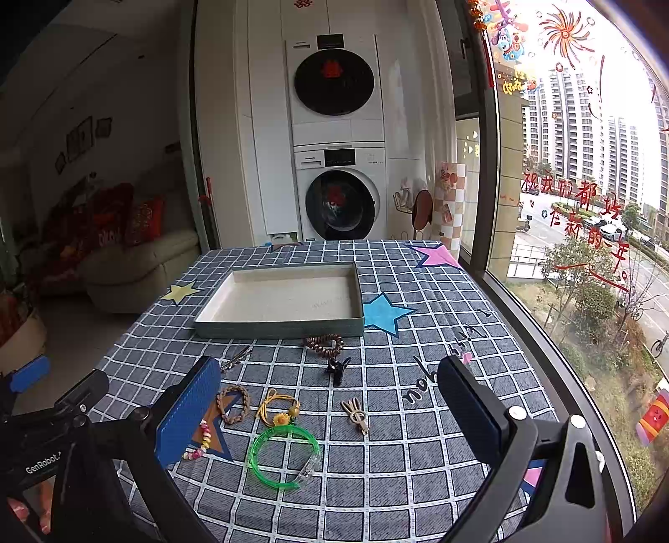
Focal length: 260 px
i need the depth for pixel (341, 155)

Around 1494 millimetres

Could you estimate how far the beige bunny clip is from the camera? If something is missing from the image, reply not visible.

Around 273 millimetres

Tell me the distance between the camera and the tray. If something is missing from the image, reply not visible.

Around 396 millimetres

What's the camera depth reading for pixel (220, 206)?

Around 1371 millimetres

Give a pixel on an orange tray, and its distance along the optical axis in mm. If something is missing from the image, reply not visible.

not visible

